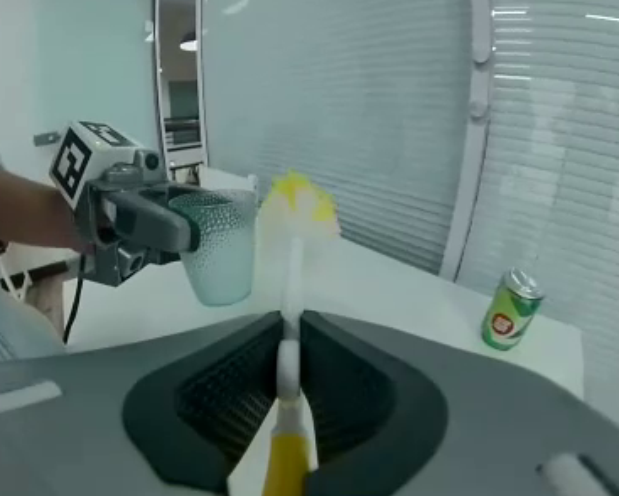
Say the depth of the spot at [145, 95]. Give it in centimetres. ~150.1 centimetres
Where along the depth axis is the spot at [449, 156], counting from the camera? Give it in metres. ~0.450 metres
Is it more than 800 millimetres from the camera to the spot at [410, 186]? no
